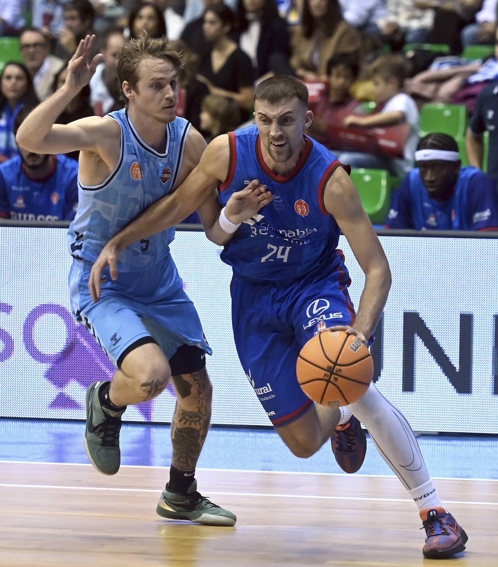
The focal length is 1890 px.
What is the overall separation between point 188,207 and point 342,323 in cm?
84

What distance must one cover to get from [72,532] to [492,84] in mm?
7623

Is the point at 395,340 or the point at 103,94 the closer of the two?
the point at 395,340

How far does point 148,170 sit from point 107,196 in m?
0.21

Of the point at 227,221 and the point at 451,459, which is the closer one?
the point at 227,221

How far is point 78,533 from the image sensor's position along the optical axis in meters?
7.99

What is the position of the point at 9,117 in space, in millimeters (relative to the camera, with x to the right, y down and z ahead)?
(-2093, -1447, 16524)

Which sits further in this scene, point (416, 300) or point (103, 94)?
point (103, 94)

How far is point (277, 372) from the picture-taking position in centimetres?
813

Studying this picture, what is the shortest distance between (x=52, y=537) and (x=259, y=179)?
171cm

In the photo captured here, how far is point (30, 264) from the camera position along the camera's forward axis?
12.7 meters

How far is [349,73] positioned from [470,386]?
4.85m

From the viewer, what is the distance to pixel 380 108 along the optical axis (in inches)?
631

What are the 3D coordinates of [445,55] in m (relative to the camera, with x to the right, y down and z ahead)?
(1.90, -2.20, 18.22)

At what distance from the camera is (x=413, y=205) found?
13.7m

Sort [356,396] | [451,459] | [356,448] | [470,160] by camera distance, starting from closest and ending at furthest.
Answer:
[356,396], [356,448], [451,459], [470,160]

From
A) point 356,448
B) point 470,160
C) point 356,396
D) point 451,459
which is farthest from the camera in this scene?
point 470,160

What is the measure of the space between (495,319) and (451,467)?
151 cm

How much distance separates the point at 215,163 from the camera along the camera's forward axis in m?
7.85

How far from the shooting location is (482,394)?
12.0m

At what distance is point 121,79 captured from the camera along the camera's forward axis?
8.12 metres

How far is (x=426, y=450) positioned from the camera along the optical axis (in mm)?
11542

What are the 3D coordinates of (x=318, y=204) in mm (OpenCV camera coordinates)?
(279, -320, 7644)
